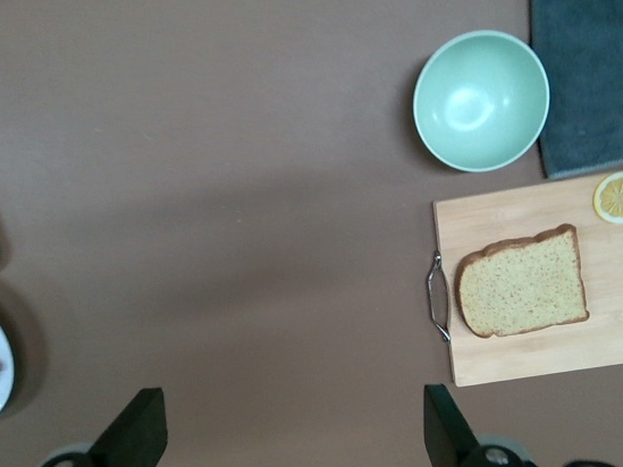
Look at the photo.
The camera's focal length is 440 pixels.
Work out how far the lemon slice at pixel (620, 196) is from the camera's viewpoint.
A. 1.038 m B. 0.479 m
B

Does the spot at pixel (129, 446) sit beyond the 0.2 m mark from the camera?
A. No B. Yes
A

How distant is the lemon slice at pixel (620, 196) from the spot at pixel (478, 320)?
A. 0.124 m B. 0.210 m
B

